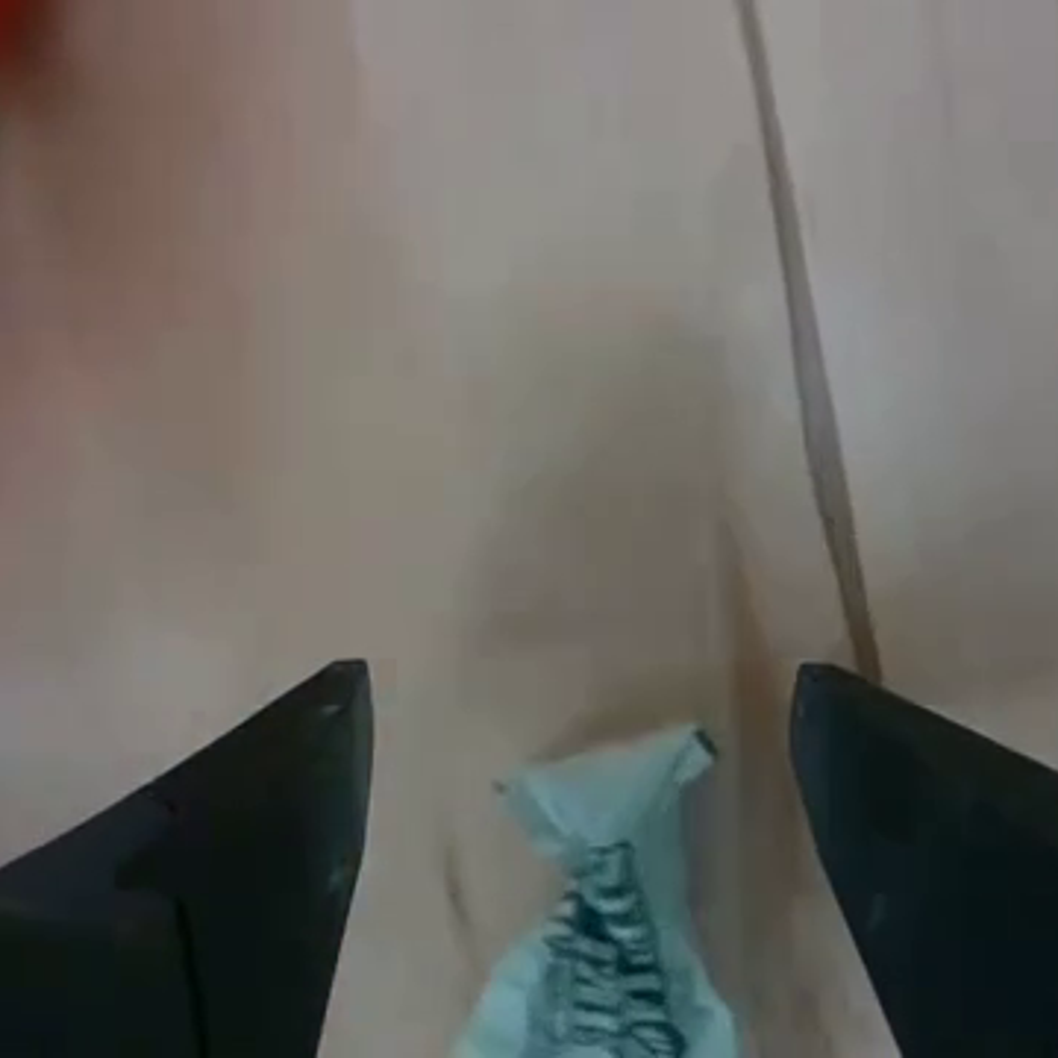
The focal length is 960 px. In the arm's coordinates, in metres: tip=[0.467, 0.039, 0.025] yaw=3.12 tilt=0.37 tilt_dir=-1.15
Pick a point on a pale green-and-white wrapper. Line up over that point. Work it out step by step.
Pale green-and-white wrapper: at (598, 994)
Where the gripper would land: (591, 693)
Error right in the picture ≈ 0.001 m
Error up in the picture ≈ -0.033 m
Picture right, in the arm's axes = (cos(yaw), sin(yaw)) = (cos(3.12), sin(3.12)) = (-1.000, 0.022)
Picture up, in the arm's axes = (-sin(yaw), cos(yaw)) = (-0.022, -1.000)
Move = error right * picture right + error up * picture up = 0.001 * (-1.000, 0.022) + (-0.033) * (-0.022, -1.000) = (0.000, 0.033) m
Goal = tip + move = (0.467, 0.039) + (0.000, 0.033) = (0.467, 0.072) m
Length of the move = sqrt(0.000^2 + 0.033^2) = 0.033 m
Lined up already (within 0.02 m)? 0.033 >= 0.02, so no
